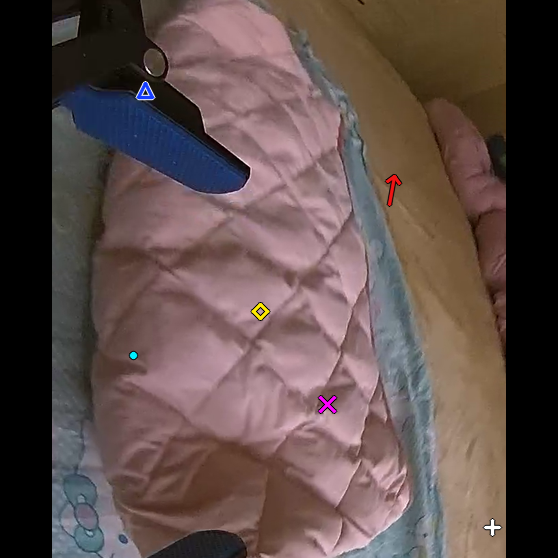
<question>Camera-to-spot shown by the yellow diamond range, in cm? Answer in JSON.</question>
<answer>{"value_cm": 28.3}</answer>
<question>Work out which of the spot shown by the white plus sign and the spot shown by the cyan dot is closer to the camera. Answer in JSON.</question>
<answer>{"value": "spot shown by the cyan dot"}</answer>
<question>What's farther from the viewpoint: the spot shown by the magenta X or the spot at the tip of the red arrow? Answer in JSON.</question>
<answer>{"value": "spot at the tip of the red arrow"}</answer>
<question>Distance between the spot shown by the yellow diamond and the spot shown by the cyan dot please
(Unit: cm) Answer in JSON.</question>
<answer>{"value_cm": 9.5}</answer>
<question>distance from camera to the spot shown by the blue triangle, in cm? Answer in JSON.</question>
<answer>{"value_cm": 7.9}</answer>
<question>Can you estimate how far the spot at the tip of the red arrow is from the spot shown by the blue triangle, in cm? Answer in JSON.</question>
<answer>{"value_cm": 96.1}</answer>
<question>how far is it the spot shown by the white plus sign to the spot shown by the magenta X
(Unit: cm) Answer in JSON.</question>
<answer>{"value_cm": 76.0}</answer>
